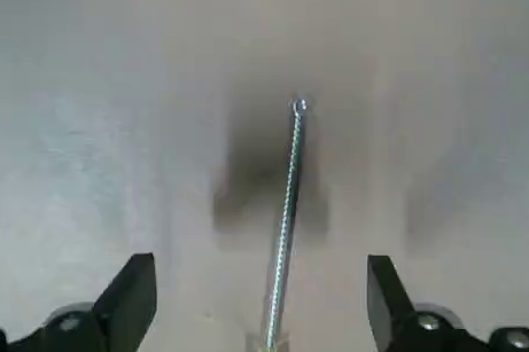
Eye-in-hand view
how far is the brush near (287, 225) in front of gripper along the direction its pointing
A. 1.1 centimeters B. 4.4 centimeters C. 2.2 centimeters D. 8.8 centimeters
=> C
